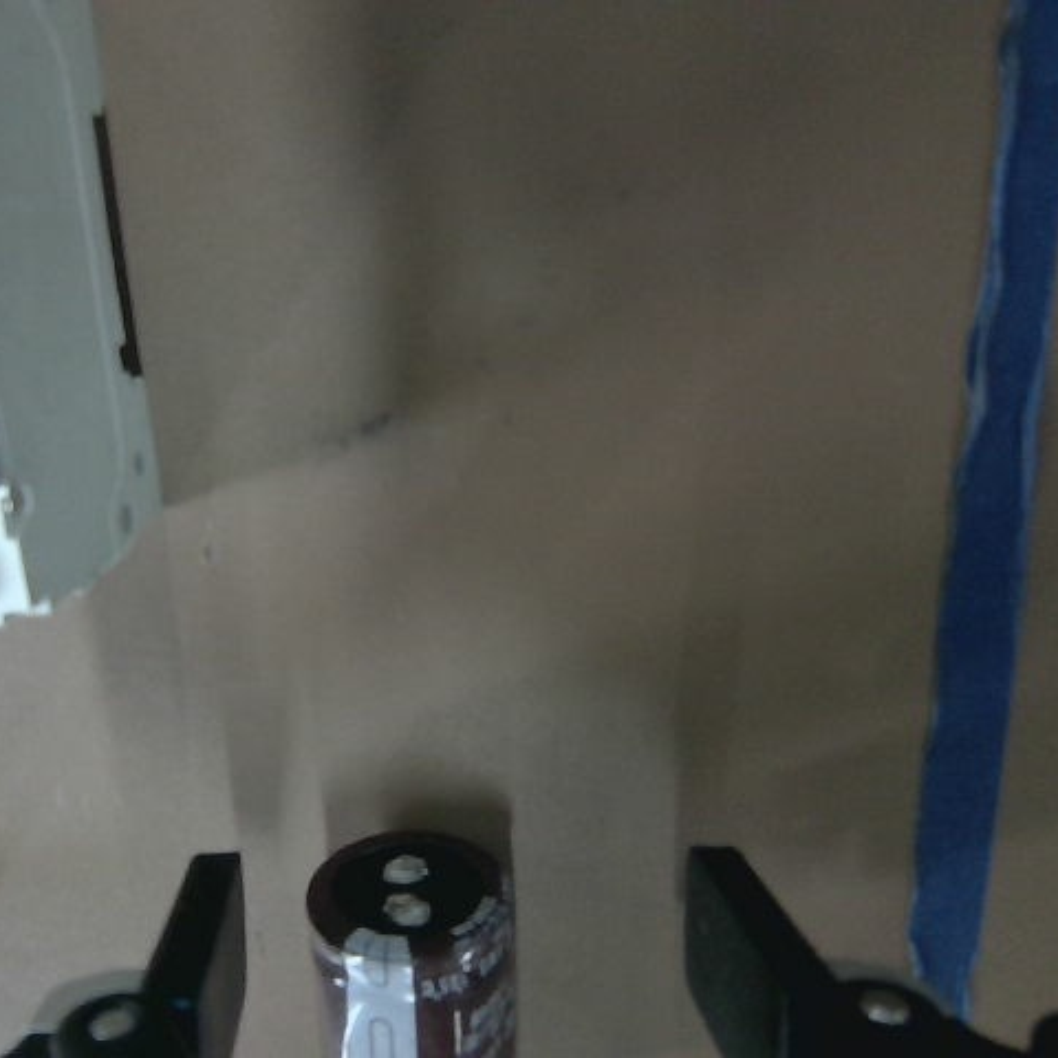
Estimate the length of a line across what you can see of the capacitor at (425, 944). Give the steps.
Real size ≈ 2.9 cm
Endpoints: (314, 944), (514, 944)
Apparent size = 514 - 314 = 200 px
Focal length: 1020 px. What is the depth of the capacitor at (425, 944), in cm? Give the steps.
Depth = focal length · real size / apparent size = 1020 · 2.9 / 200 = 14.8 cm
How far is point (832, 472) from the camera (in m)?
0.139
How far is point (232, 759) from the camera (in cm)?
16.5
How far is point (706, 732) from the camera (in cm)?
15.3
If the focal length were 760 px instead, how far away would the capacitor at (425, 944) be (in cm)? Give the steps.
Depth = focal length · real size / apparent size = 760 · 2.9 / 200 = 11.0 cm
